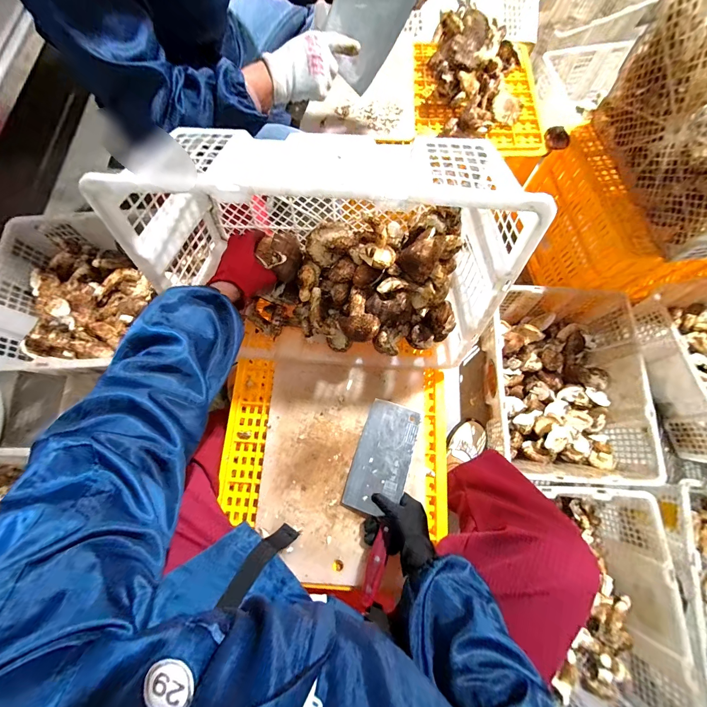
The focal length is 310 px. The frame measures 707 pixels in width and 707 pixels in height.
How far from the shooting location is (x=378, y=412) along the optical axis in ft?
1.882

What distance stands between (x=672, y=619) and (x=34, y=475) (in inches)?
40.33

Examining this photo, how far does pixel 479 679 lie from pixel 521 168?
98.2 cm

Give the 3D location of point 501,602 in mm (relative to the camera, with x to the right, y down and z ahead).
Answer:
(184, 311, 390)

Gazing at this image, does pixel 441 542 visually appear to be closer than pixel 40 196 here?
Yes

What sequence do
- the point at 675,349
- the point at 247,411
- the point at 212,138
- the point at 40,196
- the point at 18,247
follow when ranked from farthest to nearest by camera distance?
1. the point at 40,196
2. the point at 675,349
3. the point at 18,247
4. the point at 247,411
5. the point at 212,138

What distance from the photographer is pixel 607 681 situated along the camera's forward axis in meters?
0.653

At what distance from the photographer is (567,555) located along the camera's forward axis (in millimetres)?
363

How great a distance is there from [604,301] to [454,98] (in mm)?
650

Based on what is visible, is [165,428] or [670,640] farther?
[670,640]

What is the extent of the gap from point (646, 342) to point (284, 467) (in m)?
0.990

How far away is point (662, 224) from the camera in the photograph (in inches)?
25.32

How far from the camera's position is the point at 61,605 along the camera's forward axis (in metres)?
0.178

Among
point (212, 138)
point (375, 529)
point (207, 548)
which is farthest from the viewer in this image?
point (375, 529)

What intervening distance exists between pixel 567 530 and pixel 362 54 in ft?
2.646

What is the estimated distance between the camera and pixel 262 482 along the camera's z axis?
553mm

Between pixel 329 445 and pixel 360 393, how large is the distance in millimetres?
109

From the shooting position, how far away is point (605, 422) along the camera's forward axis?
30.72 inches

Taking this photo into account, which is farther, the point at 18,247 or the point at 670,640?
the point at 18,247

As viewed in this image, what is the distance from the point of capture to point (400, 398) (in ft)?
1.938

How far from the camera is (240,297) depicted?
17.89 inches

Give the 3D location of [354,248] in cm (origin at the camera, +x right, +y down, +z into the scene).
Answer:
(0.1, -16.4, 49.1)

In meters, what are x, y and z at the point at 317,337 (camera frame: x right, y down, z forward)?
(-0.069, -0.030, 0.604)
